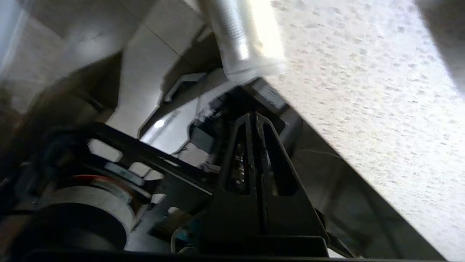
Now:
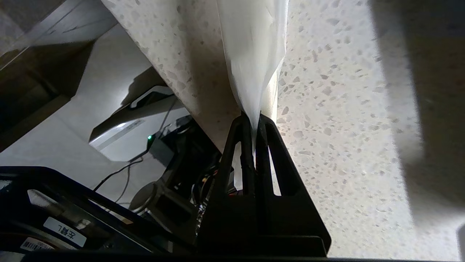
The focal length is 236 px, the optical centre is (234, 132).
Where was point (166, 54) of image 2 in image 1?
out of view
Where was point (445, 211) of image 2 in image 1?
out of view
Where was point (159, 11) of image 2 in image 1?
out of view
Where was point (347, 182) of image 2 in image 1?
[365, 50]
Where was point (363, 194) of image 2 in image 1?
[386, 62]
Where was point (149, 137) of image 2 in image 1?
[188, 126]
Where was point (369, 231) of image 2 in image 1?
[407, 110]
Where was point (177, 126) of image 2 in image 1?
[211, 109]
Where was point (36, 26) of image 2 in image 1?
[70, 30]
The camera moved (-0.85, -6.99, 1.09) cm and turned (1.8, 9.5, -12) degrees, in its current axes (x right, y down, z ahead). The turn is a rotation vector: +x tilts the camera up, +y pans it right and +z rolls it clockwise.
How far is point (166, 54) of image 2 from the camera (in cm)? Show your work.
Match in image 1: out of view, so can't triangulate
Depth ≈ 11.9 cm
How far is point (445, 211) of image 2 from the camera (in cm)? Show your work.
Match in image 1: out of view, so can't triangulate
Depth ≈ 18.6 cm
